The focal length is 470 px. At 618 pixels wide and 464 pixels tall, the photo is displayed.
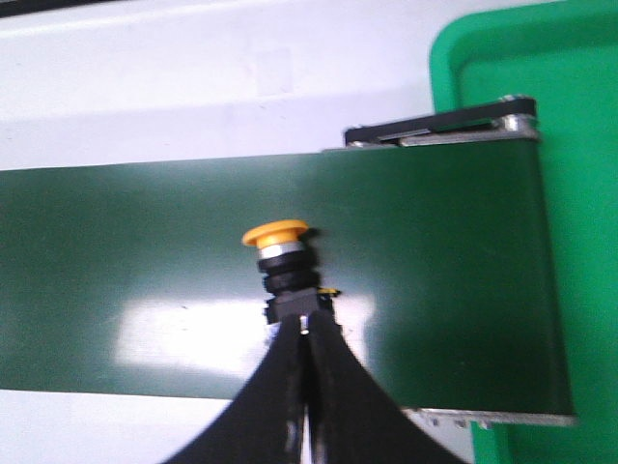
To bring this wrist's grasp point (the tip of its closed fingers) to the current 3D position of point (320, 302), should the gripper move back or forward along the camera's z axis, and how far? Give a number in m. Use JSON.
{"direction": "forward", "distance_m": 0.151}

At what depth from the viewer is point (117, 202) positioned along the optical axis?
312 millimetres

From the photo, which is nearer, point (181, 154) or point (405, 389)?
point (405, 389)

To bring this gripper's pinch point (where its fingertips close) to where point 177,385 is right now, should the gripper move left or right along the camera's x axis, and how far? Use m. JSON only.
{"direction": "left", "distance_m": 0.078}

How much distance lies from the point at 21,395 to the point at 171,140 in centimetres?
22.8

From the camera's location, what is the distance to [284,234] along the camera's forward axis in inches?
10.69

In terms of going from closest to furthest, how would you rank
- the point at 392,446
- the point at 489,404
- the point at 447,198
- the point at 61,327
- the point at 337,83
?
the point at 392,446, the point at 489,404, the point at 447,198, the point at 61,327, the point at 337,83

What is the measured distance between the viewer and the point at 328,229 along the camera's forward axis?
0.28 metres

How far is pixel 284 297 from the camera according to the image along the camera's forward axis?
27.0cm

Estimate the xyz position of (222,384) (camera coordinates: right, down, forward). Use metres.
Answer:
(-0.048, 0.094, 0.275)

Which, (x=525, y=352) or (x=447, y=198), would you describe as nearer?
(x=525, y=352)

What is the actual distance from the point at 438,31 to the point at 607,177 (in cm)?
16.4

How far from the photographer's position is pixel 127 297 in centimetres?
29.6

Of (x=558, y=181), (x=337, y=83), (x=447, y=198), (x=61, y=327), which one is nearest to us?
(x=447, y=198)

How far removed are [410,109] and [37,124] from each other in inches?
12.68

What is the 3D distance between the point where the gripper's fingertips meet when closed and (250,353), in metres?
0.17

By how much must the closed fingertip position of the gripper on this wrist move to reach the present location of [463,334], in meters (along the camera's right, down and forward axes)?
(0.081, 0.029, 0.141)

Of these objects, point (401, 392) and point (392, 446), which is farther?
point (401, 392)

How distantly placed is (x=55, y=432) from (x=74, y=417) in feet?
0.06

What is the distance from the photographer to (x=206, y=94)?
0.40 m

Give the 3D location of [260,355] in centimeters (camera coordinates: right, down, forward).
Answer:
(-2.6, 7.7, 27.5)

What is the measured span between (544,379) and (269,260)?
0.15 metres

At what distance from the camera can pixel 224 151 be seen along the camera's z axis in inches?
15.22

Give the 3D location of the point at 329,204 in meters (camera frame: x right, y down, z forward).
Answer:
(0.014, -0.010, 0.287)

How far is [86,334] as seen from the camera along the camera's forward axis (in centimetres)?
29.5

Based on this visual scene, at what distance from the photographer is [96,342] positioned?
0.29 metres

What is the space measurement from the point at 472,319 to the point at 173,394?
17.5cm
